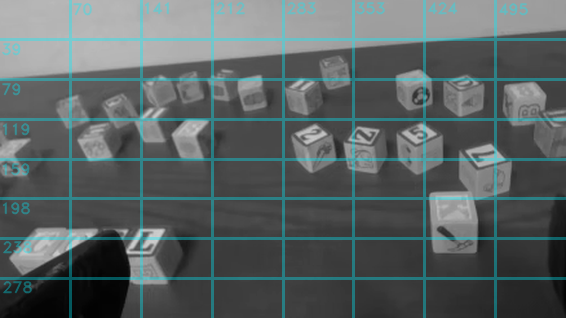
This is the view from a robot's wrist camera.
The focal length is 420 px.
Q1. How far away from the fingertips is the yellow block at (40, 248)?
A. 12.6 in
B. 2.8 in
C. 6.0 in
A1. A. 12.6 in

